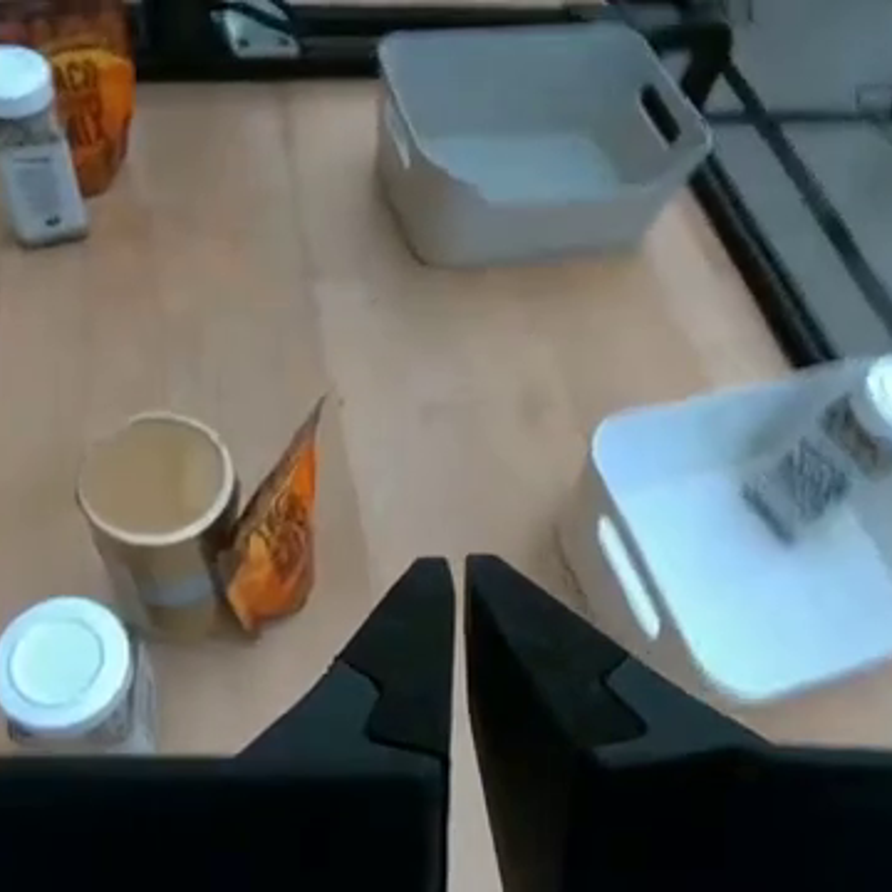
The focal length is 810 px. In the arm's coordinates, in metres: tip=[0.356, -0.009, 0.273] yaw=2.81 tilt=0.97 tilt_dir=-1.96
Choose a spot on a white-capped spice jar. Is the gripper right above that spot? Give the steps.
White-capped spice jar: pixel (8, 83)
Spot straight below the gripper: (344, 869)
Error right in the picture ≈ -0.190 m
Error up in the picture ≈ 0.344 m
Picture right, in the arm's axes = (cos(yaw), sin(yaw)) = (cos(2.81), sin(2.81)) = (-0.946, 0.326)
Picture up, in the arm's axes = (-sin(yaw), cos(yaw)) = (-0.326, -0.946)
Move = error right * picture right + error up * picture up = -0.190 * (-0.946, 0.326) + 0.344 * (-0.326, -0.946) = (0.068, -0.387) m
Goal = tip + move = (0.356, -0.009) + (0.068, -0.387) = (0.424, -0.396) m
Length of the move = sqrt(0.068^2 + (-0.387)^2) = 0.393 m
Lined up (within 0.02 m)? 0.393 >= 0.02, so no
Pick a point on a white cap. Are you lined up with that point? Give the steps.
White cap: pixel (63, 647)
Spot straight below the gripper: (344, 869)
Error right in the picture ≈ -0.102 m
Error up in the picture ≈ 0.051 m
Picture right, in the arm's axes = (cos(yaw), sin(yaw)) = (cos(2.81), sin(2.81)) = (-0.946, 0.326)
Picture up, in the arm's axes = (-sin(yaw), cos(yaw)) = (-0.326, -0.946)
Move = error right * picture right + error up * picture up = -0.102 * (-0.946, 0.326) + 0.051 * (-0.326, -0.946) = (0.080, -0.081) m
Goal = tip + move = (0.356, -0.009) + (0.080, -0.081) = (0.436, -0.090) m
Length of the move = sqrt(0.080^2 + (-0.081)^2) = 0.114 m
Lined up (within 0.02 m)? 0.114 >= 0.02, so no
